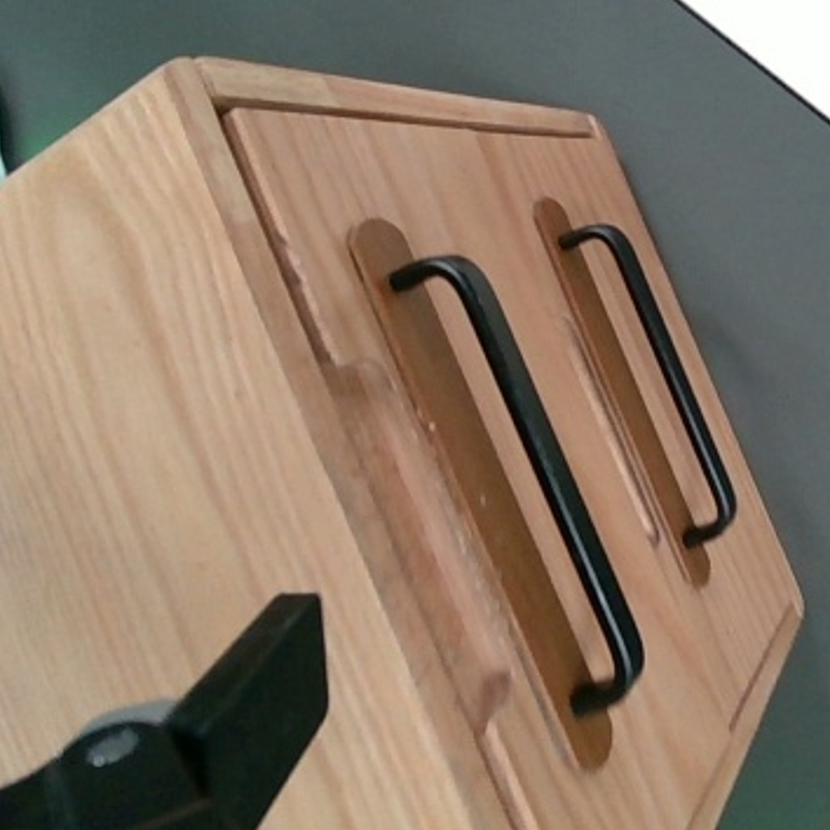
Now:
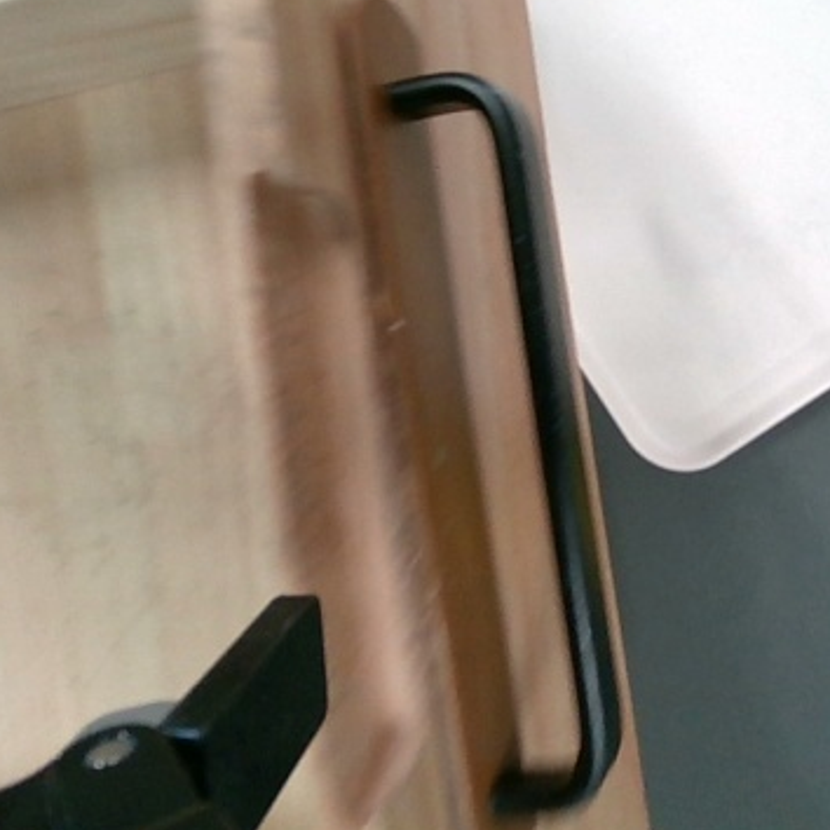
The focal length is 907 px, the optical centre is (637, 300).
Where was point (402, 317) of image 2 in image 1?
moved
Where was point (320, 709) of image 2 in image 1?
on the gripper
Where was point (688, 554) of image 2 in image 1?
out of view
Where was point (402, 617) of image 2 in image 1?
moved
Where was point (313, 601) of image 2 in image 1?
on the gripper
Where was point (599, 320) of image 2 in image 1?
out of view
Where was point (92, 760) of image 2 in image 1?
on the gripper
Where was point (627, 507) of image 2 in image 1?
out of view
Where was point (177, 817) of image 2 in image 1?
on the gripper
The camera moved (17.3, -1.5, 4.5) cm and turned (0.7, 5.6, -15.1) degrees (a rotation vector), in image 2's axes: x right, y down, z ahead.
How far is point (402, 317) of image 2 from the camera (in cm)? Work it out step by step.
Match in image 1: it moved, so can't triangulate
Depth by eye ≈ 19.9 cm
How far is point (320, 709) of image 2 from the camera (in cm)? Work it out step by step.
Match in image 1: it moves with the camera, so can't triangulate
Depth by eye ≈ 14.0 cm
